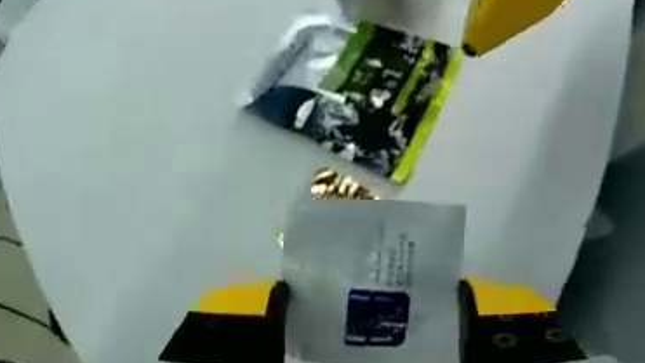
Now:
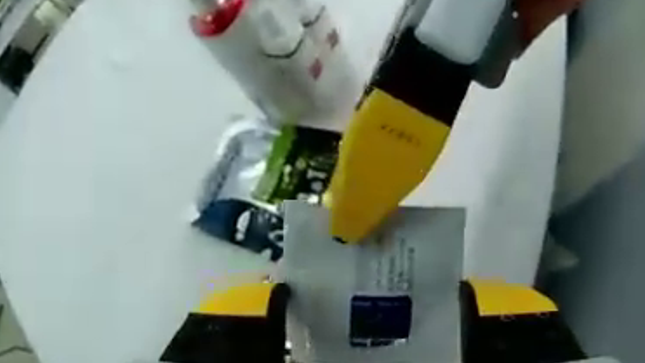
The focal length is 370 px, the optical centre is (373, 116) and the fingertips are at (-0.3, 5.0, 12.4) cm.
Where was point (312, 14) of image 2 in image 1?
out of view
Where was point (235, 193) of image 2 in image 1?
[299, 82]
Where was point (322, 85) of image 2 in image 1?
out of view
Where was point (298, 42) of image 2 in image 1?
out of view
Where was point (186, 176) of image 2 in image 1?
[242, 64]
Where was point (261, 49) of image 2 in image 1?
out of view
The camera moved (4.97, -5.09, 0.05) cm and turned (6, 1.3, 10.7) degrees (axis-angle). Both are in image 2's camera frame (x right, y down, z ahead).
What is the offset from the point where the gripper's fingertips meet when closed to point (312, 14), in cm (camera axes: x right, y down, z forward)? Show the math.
Match in image 1: out of view, so can't triangulate
Depth by eye ≈ 26.0 cm
Right of the camera ≈ -4.5 cm
Down from the camera ≈ -7.4 cm
Offset = (right, down, depth) − fingertips = (-4.5, -7.4, 26.0) − (-0.3, 5.0, 12.4) = (-4.2, -12.4, 13.6) cm
Between the fingers? no
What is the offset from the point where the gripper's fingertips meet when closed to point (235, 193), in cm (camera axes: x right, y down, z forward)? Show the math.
Match in image 1: (299, 82)
Lens distortion: too large to triangulate
Depth by eye ≈ 29.3 cm
Right of the camera ≈ -11.7 cm
Down from the camera ≈ 6.6 cm
Offset = (right, down, depth) − fingertips = (-11.7, 6.6, 29.3) − (-0.3, 5.0, 12.4) = (-11.4, 1.6, 16.9) cm
Between the fingers? no
